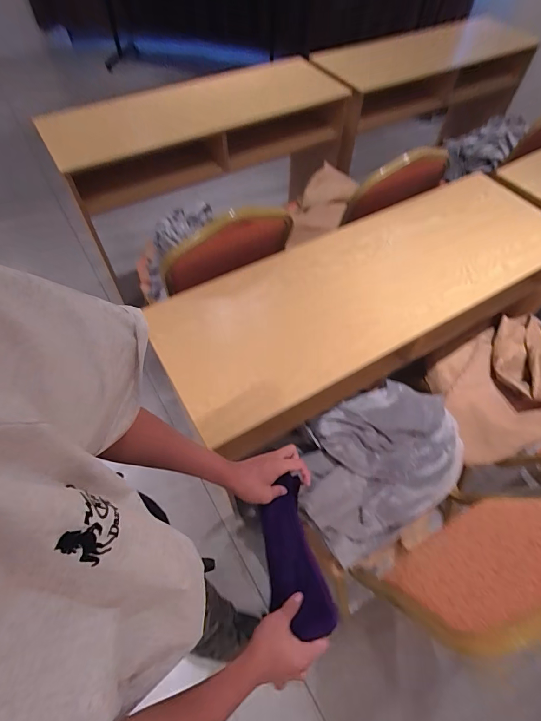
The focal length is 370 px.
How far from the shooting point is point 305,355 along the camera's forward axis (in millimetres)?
867

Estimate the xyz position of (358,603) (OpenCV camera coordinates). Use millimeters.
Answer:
(287, 795, 1222)

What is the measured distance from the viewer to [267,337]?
2.988ft

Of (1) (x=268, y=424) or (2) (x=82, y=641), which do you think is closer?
(2) (x=82, y=641)

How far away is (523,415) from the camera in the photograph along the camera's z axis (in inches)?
43.72

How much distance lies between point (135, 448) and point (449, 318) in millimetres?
757

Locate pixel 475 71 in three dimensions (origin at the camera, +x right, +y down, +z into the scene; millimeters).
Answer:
(903, -1274, 1646)

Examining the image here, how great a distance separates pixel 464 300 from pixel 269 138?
1046 millimetres

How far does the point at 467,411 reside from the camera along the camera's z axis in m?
1.058

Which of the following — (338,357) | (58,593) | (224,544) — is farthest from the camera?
(224,544)

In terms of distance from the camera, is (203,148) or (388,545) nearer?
(388,545)

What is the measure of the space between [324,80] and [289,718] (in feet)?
7.559

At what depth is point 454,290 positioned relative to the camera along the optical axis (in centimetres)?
96.6

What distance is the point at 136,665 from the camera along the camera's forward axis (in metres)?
0.363

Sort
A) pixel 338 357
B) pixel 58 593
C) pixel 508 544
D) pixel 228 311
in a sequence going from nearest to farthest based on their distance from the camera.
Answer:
1. pixel 58 593
2. pixel 508 544
3. pixel 338 357
4. pixel 228 311

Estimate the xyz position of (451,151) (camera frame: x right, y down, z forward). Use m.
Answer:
(0.815, -0.940, 1.675)

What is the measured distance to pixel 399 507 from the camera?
3.034 ft

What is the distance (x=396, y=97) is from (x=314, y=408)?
1.448 m

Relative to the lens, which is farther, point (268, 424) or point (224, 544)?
point (224, 544)

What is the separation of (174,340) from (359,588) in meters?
1.030

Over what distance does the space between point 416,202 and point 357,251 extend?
28.6 cm

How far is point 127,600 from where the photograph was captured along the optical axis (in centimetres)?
34.8

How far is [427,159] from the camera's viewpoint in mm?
1044
